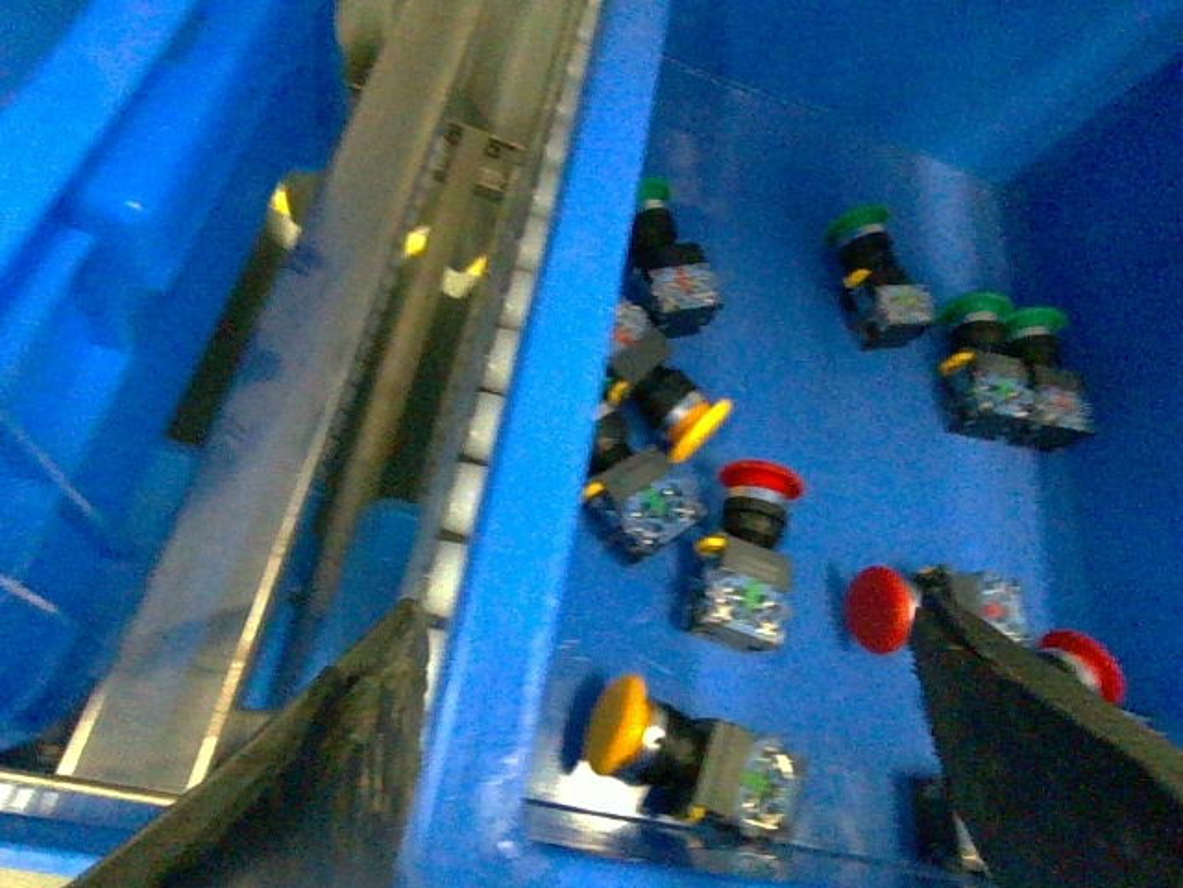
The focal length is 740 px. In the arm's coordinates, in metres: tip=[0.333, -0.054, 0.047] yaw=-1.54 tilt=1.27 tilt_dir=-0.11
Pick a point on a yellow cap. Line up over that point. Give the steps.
Yellow cap: at (614, 740)
Where the gripper would land: (535, 725)
Offset right in the image ≈ 0.069 m
Offset up in the image ≈ 0.044 m, ignoring height (the point only appears below the landing spot because of the viewpoint)
Image right, in the arm's axes = (cos(yaw), sin(yaw)) = (cos(-1.54), sin(-1.54)) = (0.031, -1.000)
Image up, in the arm's axes = (-sin(yaw), cos(yaw)) = (1.000, 0.031)
Move = offset right × image right + offset up × image up = 0.069 × (0.031, -1.000) + 0.044 × (1.000, 0.031) = (0.046, -0.068) m
New position = tip + move = (0.333, -0.054) + (0.046, -0.068) = (0.379, -0.122) m
Length of the move = √(0.046² + (-0.068)²) = 0.082 m
Lined up before moving (within 0.02 m)? 0.082 ≥ 0.02, so no
